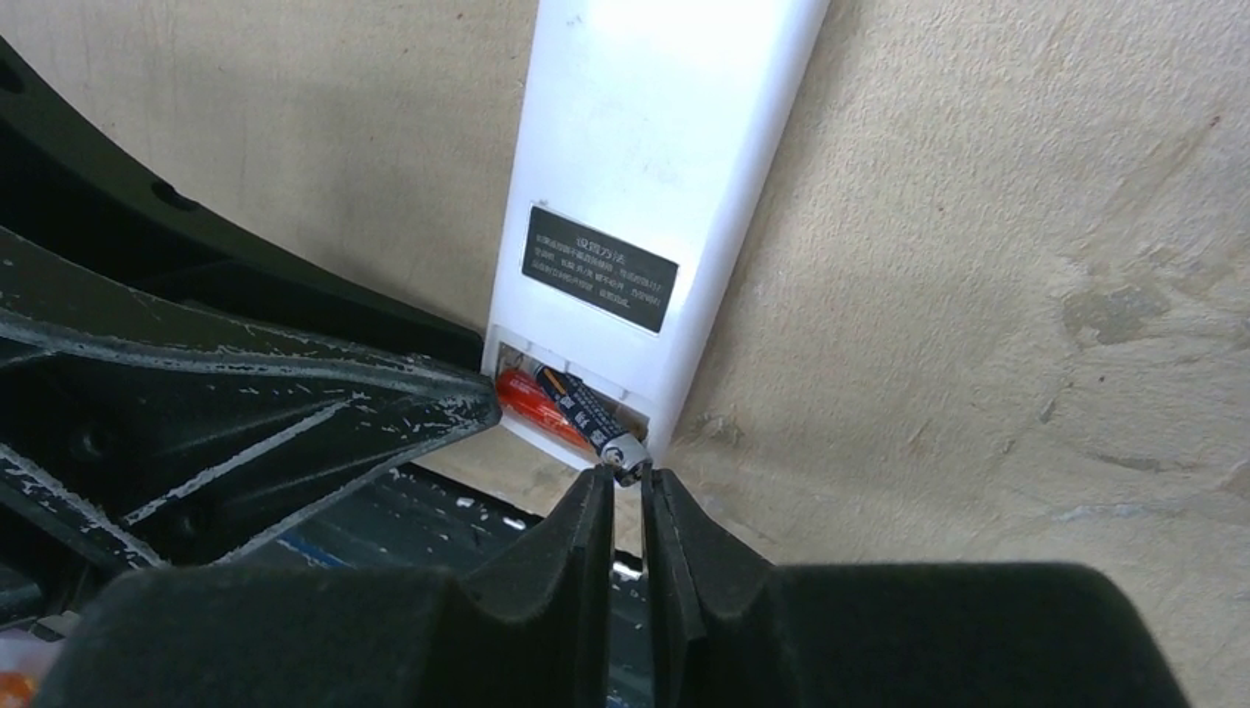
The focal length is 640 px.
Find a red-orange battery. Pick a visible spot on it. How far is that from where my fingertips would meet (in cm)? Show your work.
Where the fingertips would meet: at (628, 476), depth ≈ 14.8 cm
Red-orange battery: at (522, 397), depth ≈ 16.4 cm
Ahead = object depth - fingertip depth = 16.4 - 14.8 = 1.6 cm
Right of the fingertips ≈ -2.7 cm
Down from the fingertips ≈ -1.7 cm
Straight-line distance = √(ahead² + right² + down²) = √(1.6² + (-2.7)² + (-1.7)²) = 3.6 cm
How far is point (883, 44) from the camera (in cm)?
11.8
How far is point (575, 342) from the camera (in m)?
0.152
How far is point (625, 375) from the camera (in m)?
0.149
